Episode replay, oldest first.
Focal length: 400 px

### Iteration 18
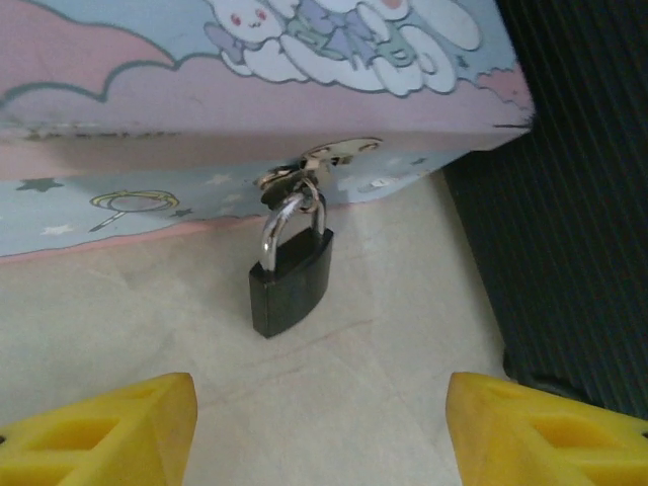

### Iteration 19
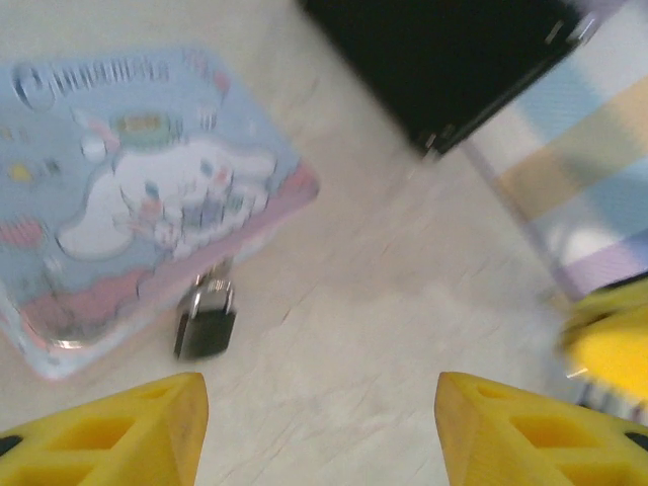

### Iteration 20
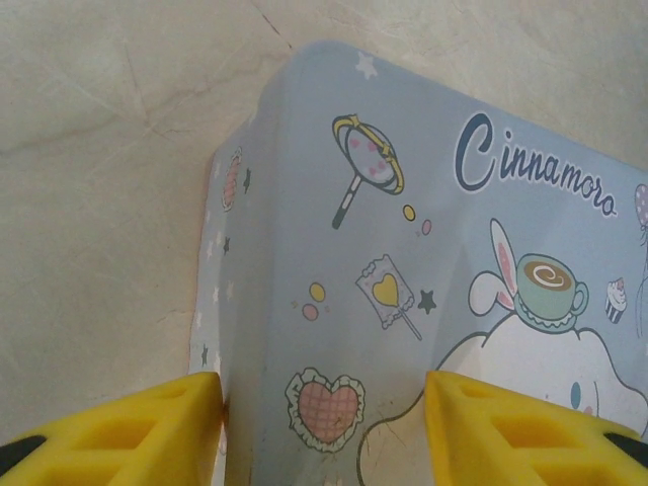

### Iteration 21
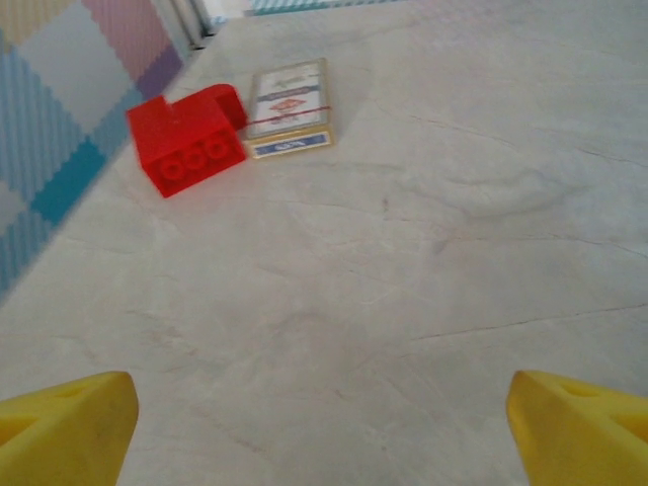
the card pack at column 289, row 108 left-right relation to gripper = left
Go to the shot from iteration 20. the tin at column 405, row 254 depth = 9 centimeters
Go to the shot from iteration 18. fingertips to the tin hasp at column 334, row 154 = 6 centimeters
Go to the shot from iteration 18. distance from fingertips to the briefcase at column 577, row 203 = 13 centimeters
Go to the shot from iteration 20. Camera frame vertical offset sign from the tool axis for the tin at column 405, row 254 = up
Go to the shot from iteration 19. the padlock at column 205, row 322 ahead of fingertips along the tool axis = 11 centimeters
